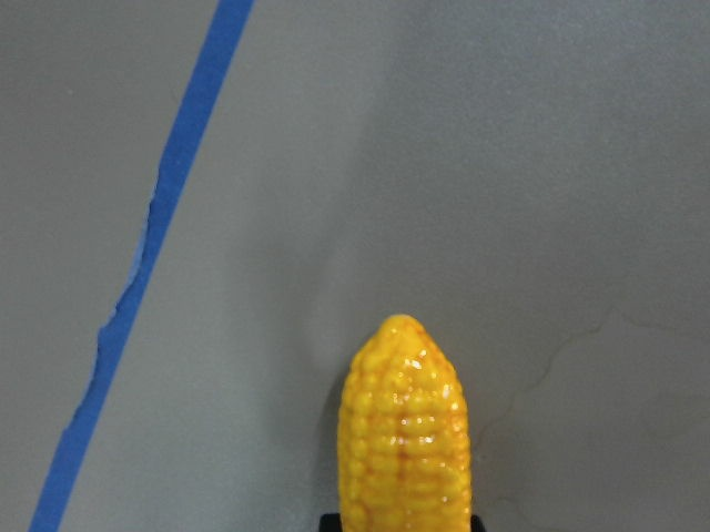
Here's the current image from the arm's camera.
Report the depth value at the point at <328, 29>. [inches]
Approximately 5.9 in

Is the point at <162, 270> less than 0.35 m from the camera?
Yes

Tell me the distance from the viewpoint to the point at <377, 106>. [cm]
Approximately 15.1 cm

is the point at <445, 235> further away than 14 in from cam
No

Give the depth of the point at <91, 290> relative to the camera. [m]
Approximately 0.167 m

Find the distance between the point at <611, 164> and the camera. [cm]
Approximately 14.6 cm

